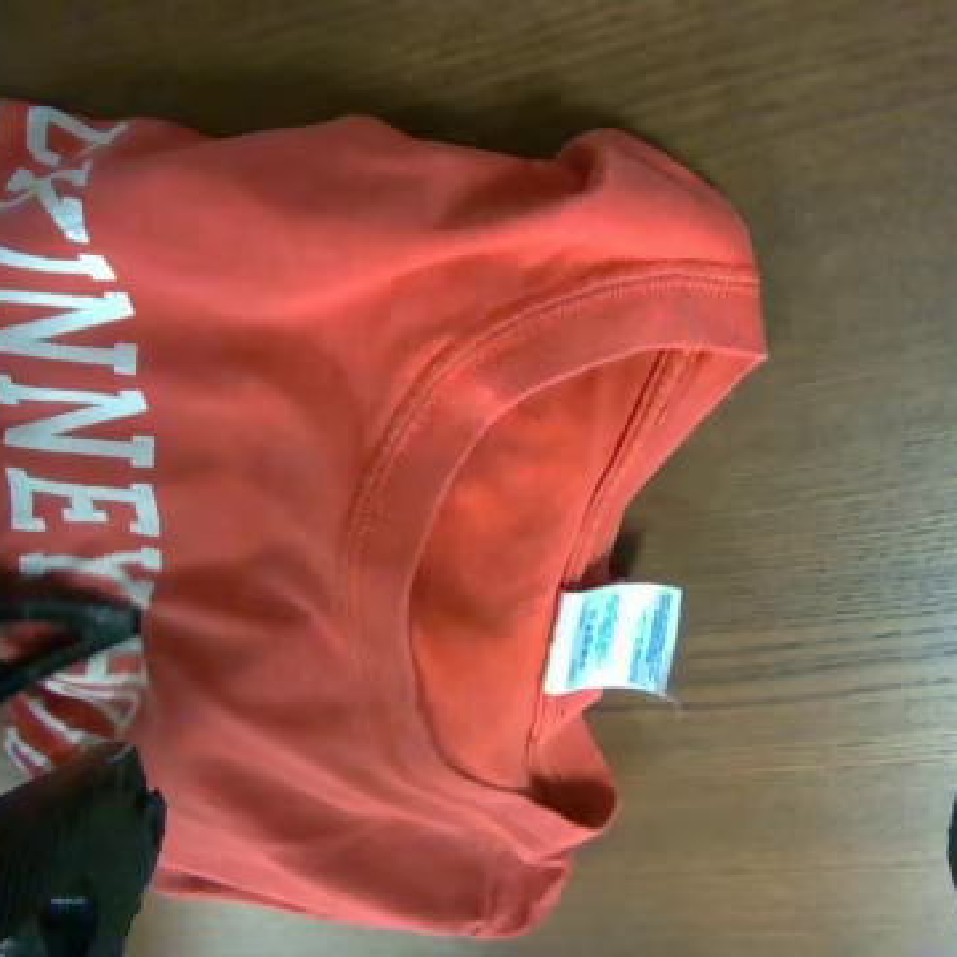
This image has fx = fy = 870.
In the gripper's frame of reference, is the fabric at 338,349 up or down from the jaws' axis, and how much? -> 0.4 cm up in the tool frame.
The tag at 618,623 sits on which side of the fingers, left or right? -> Should be right.
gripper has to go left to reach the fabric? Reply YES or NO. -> YES
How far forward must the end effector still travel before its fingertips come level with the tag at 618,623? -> Something like 14.3 cm.
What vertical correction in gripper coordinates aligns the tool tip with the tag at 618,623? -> It's 7.5 cm down in the gripper's frame.
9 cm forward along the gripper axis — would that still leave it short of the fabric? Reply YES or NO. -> YES
